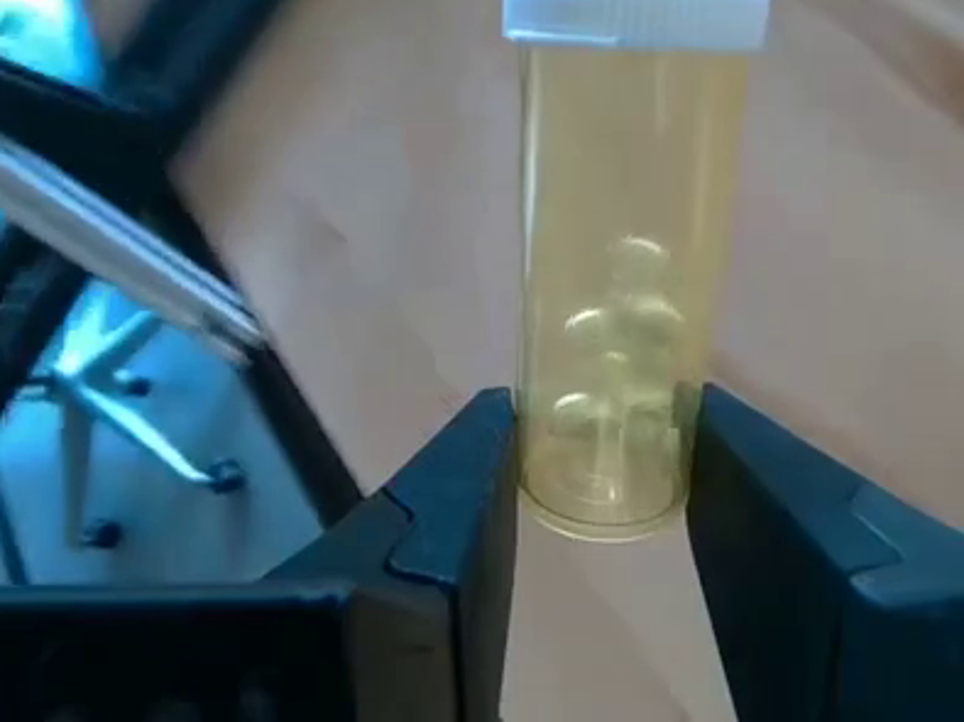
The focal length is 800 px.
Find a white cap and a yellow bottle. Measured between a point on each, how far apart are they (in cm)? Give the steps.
White cap: pixel (571, 8), depth ≈ 8.3 cm
Yellow bottle: pixel (642, 40), depth ≈ 8.2 cm
Offset across the image ≈ 0.8 cm
Depth offset = 8.3 - 8.2 = 0.1 cm
Distance = sqrt(offset across the image^2 + depth offset^2) = sqrt(0.8^2 + 0.1^2) = 0.8 cm
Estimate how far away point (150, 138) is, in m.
0.356
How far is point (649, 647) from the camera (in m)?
0.216
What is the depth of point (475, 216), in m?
0.275
